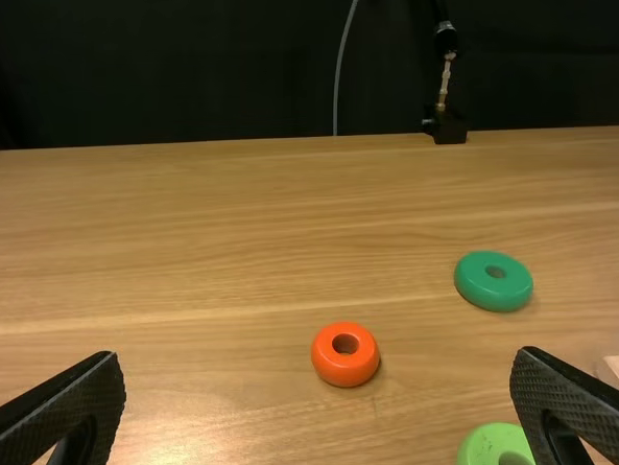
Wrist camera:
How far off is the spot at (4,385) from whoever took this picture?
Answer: 25.6 cm
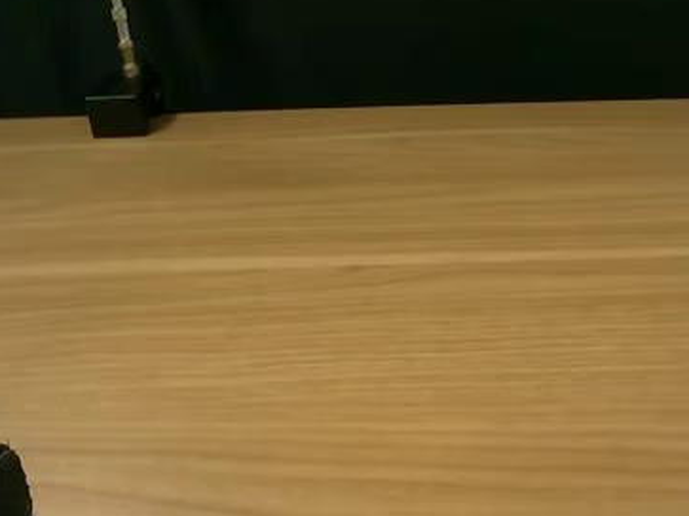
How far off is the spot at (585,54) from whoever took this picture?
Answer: 67.5 cm
